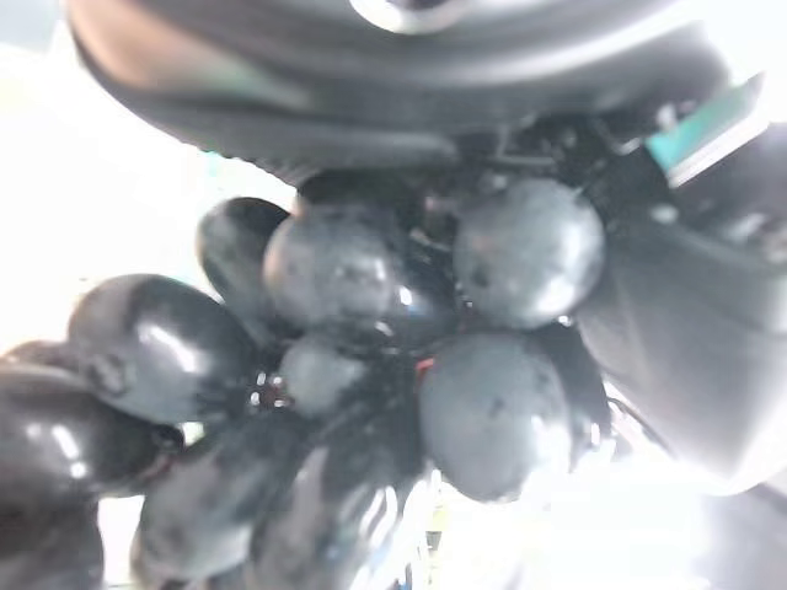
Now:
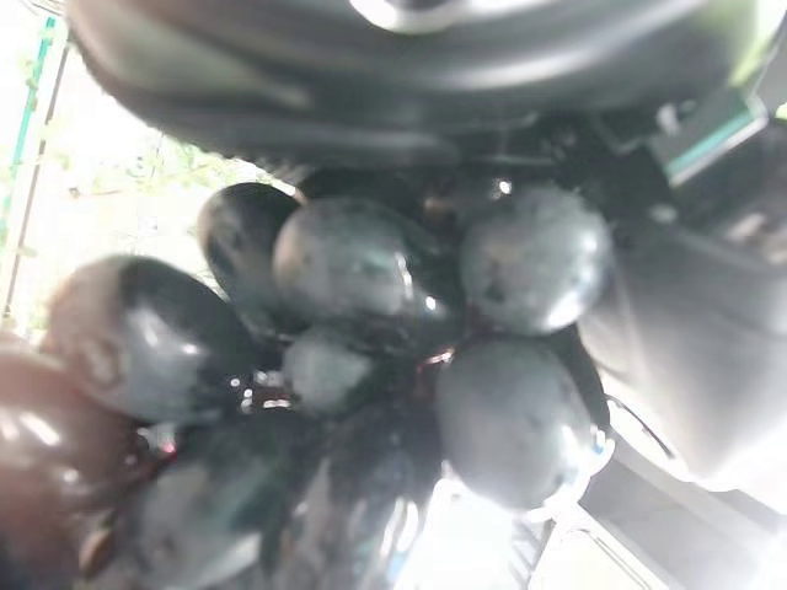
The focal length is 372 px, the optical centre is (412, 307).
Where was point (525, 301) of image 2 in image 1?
moved
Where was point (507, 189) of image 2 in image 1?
moved
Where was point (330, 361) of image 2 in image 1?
moved
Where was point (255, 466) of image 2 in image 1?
moved
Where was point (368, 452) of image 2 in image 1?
moved
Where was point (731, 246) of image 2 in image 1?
moved
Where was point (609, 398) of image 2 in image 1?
on the gripper
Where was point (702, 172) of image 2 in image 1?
moved
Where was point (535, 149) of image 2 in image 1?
on the gripper
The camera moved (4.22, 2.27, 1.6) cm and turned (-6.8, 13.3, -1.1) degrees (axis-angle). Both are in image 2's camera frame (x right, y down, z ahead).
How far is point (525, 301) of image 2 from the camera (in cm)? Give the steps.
Same point in image 1: it moved, so can't triangulate
Depth: about 6.7 cm
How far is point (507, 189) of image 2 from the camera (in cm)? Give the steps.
Same point in image 1: it moved, so can't triangulate
Depth: about 7.3 cm
